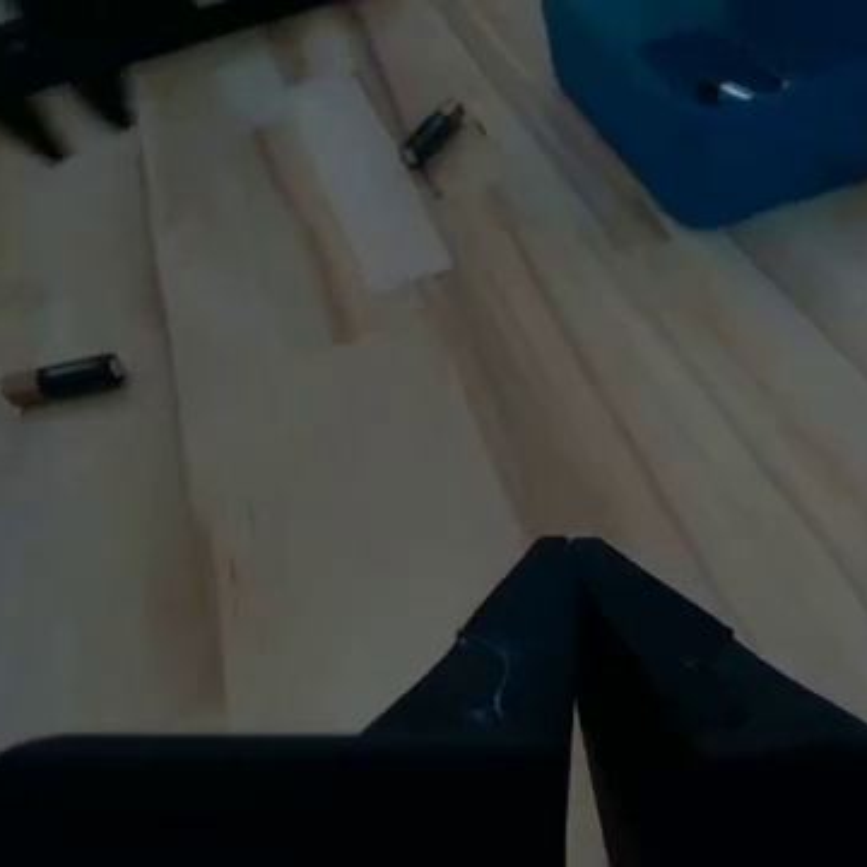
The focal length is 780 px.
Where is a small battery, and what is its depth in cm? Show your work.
Pixel: (92, 374)
Endpoints: (4, 394), (124, 368)
Size in pixels = √((124 - 4)² + (394 - 368)²) = 123 px
Actual size ≈ 5.2 cm
Distance from the camera = focal length · actual size / size in pixels = 780 · 5.2 / 123 = 33.0 cm
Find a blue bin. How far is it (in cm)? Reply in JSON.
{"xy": [767, 124], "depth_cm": 31.2}
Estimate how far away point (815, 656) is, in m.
0.234
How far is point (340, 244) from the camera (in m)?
0.382
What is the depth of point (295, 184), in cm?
41.8
